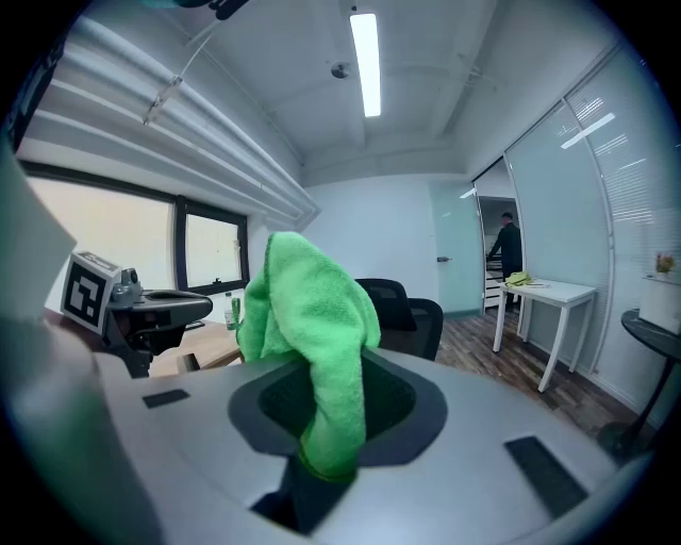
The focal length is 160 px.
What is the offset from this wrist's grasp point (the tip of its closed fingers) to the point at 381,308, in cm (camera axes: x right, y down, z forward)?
(15.6, 8.0, 43.7)

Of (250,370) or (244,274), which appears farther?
(244,274)

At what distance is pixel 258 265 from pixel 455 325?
3367 mm

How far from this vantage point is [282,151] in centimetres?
246.6

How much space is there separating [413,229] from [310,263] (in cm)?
307.7

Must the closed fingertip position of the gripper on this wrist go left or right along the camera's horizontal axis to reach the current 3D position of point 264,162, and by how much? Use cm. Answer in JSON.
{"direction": "left", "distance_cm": 73.2}

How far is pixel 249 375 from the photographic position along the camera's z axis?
0.060 meters

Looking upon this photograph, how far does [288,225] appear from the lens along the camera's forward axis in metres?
2.925

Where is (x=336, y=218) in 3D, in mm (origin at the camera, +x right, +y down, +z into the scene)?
(-40, -985, 2995)

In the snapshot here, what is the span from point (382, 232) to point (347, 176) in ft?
4.463

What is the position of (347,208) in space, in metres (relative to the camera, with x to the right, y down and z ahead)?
(0.164, -1.188, 2.956)

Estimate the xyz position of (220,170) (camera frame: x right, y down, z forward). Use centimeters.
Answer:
(-117.8, -99.2, 124.0)

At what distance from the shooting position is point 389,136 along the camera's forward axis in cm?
277.7

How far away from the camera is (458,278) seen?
260.6cm

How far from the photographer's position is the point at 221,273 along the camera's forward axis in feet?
5.844

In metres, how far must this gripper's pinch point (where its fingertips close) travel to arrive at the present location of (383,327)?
0.492

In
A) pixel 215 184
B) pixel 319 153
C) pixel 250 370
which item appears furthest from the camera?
pixel 319 153

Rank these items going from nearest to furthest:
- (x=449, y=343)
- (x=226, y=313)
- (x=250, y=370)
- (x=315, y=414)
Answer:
(x=250, y=370) < (x=315, y=414) < (x=226, y=313) < (x=449, y=343)

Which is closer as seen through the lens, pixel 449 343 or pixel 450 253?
pixel 449 343

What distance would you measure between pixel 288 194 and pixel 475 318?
3867 millimetres

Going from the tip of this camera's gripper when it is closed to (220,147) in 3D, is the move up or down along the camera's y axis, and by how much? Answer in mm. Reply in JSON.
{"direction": "up", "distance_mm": 1087}

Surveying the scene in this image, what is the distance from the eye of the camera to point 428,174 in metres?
2.666

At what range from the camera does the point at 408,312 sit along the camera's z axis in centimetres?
48.9

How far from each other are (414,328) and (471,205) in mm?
3433

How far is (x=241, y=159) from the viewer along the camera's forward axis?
1203 mm

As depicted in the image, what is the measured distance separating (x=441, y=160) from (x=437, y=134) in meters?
0.663
